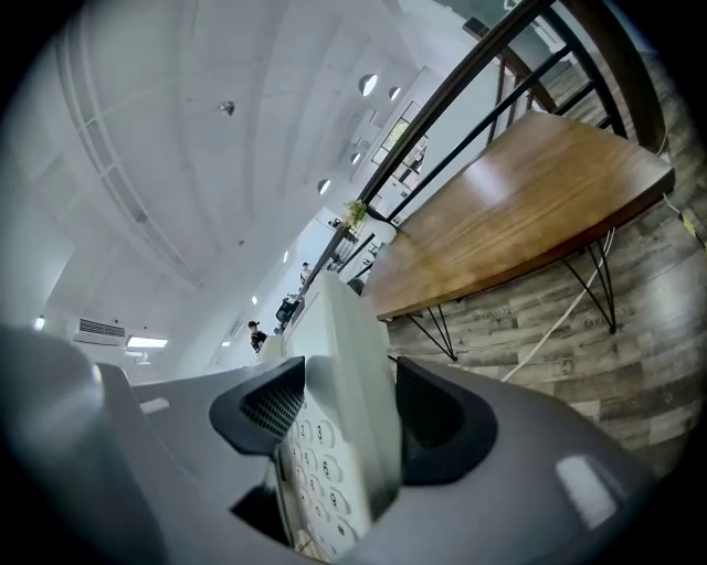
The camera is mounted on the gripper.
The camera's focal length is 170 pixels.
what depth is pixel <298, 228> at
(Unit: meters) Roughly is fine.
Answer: Around 5.45 meters
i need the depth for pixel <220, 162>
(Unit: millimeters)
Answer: Around 2399 millimeters
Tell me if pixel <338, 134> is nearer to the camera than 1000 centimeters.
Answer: Yes
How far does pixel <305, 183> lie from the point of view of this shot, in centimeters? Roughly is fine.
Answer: Around 506 centimeters
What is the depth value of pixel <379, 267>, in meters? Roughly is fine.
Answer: Around 0.87 meters
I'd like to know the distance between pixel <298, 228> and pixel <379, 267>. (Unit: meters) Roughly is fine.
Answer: Around 5.25 meters
